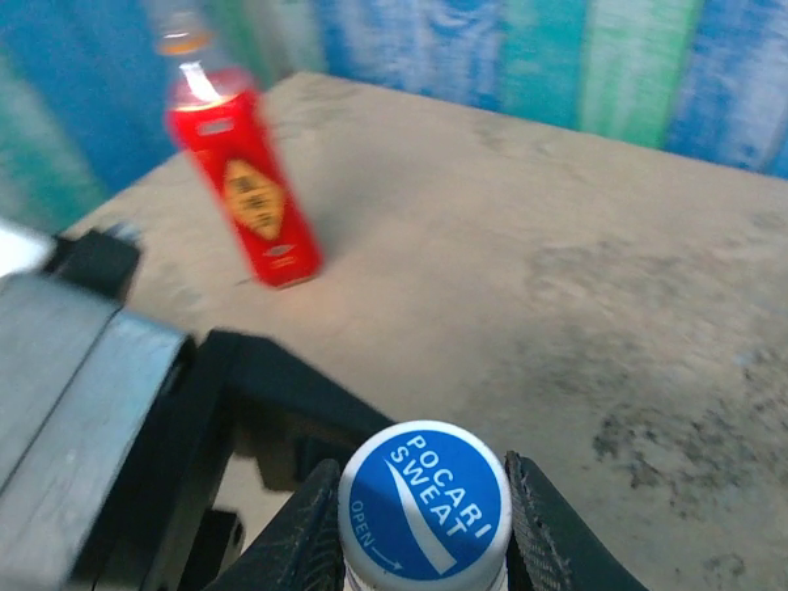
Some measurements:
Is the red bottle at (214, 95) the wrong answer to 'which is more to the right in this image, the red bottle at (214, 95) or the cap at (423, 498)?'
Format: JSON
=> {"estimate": "yes"}
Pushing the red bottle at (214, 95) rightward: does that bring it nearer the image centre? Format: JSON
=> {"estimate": "yes"}
